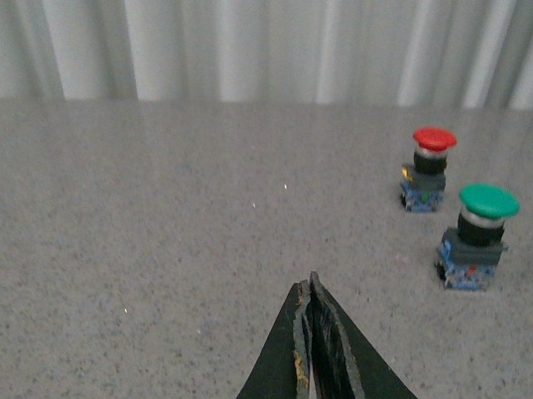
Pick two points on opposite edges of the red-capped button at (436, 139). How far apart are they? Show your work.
Actual size ≈ 3.5 cm
Edges: (415, 139), (456, 139)
Size in the image = 456 - 415 = 41 px
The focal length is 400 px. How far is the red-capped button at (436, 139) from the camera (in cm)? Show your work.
Distance = focal length · actual size / size in the image = 400 · 3.5 / 41 = 34.1 cm
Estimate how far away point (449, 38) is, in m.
0.63
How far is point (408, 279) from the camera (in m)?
0.31
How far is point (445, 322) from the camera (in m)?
0.27
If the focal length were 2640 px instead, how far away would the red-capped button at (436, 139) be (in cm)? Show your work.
Distance = focal length · actual size / size in the image = 2640 · 3.5 / 41 = 225.4 cm
